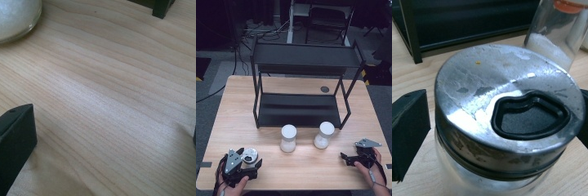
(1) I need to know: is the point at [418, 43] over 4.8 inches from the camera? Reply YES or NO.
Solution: YES
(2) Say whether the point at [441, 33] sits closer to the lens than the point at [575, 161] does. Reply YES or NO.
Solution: NO
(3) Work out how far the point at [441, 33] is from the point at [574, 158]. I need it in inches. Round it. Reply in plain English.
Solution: Roughly 9 inches in a straight line.
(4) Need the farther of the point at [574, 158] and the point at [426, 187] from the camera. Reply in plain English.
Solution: The point at [574, 158] is deeper.
